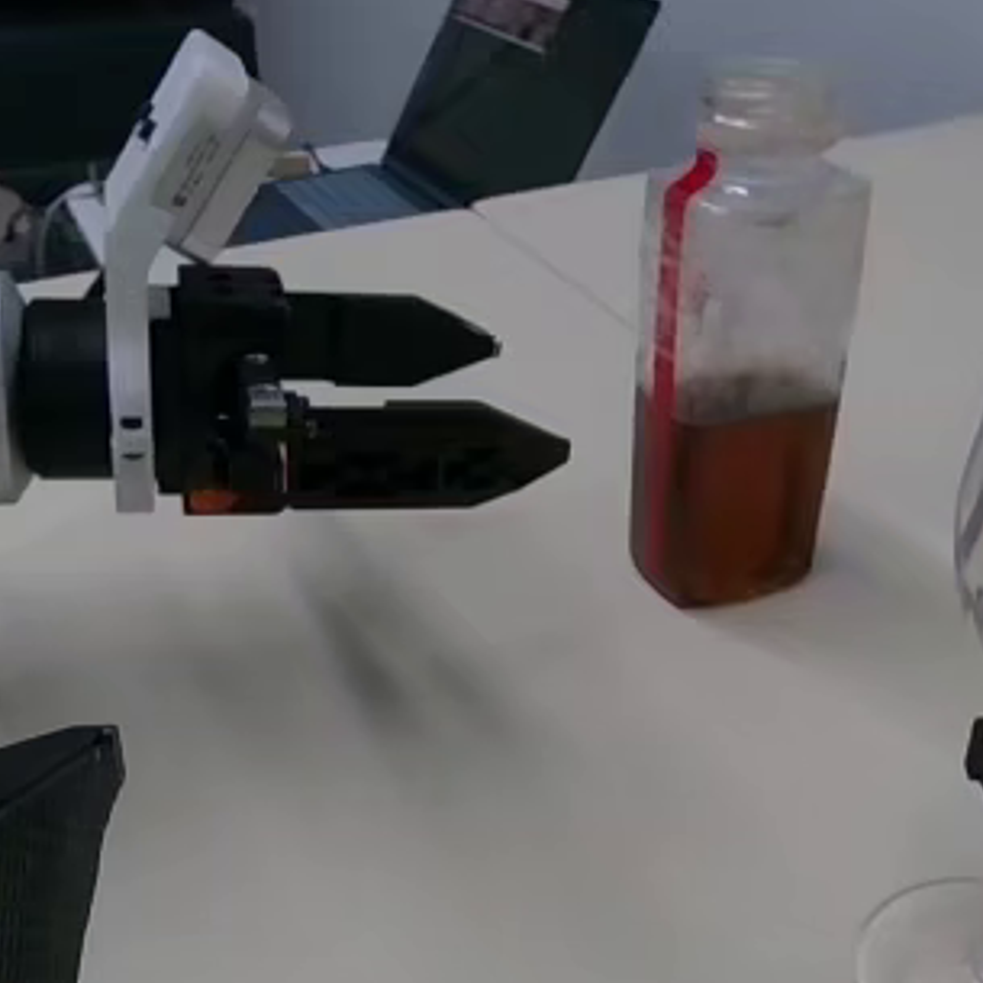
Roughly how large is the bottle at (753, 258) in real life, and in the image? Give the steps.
True size ~ 15.3 cm
Edge pixels: (722, 602), (771, 62)
Size in pixels = sqrt((771 - 722)**2 + (602 - 62)**2) = 542 px
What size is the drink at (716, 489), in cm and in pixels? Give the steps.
True size ~ 5.7 cm
Edge pixels: (636, 489), (823, 489)
Size in pixels = 823 - 636 = 187 px
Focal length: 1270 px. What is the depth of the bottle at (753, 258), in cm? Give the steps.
Distance from the camera = focal length * true size / size in pixels = 1270 * 15.3 / 542 = 35.9 cm
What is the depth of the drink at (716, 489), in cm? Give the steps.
Distance from the camera = focal length * true size / size in pixels = 1270 * 5.7 / 187 = 38.7 cm
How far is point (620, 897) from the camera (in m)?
0.310
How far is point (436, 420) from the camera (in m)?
0.326
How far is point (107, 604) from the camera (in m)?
0.417
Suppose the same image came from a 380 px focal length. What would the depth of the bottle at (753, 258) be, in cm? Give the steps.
Distance from the camera = focal length * true size / size in pixels = 380 * 15.3 / 542 = 10.7 cm
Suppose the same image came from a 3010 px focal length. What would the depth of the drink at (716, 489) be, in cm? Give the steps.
Distance from the camera = focal length * true size / size in pixels = 3010 * 5.7 / 187 = 91.7 cm
